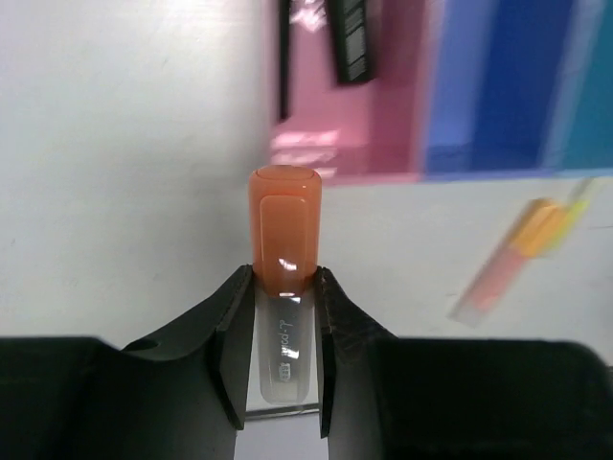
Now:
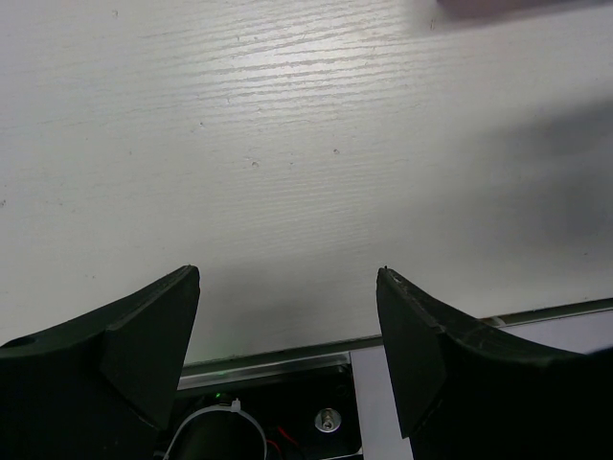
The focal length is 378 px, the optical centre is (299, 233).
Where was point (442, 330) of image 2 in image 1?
on the gripper
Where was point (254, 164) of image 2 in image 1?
[75, 280]
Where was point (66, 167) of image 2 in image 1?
out of view
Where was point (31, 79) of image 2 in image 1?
out of view
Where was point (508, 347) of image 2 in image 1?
on the gripper
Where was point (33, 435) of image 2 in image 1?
on the gripper
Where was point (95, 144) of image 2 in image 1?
out of view
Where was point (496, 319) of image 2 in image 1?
[297, 407]
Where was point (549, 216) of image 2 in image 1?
hidden
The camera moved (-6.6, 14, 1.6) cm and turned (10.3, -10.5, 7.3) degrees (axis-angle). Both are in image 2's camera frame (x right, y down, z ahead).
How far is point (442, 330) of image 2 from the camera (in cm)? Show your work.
Match in image 1: it moves with the camera, so can't triangulate
Depth ≈ 8.4 cm
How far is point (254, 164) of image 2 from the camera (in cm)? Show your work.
Match in image 1: (75, 280)
Lens distortion: small
With the camera's turn undone = (75, 280) rotated by (-10.3, 10.5, -7.3) degrees = (164, 367)
Disparity in y = 367 - 164 = 203 px
Pixels from centre = 367 - 233 = 134 px
Depth = (focal length × move down - pixels from centre × move ahead) / disparity = (378 × 14 - 134 × 1.6) / 203 = (5292 - 214.4) / 203 = 5077.6 / 203 = 25.0 cm
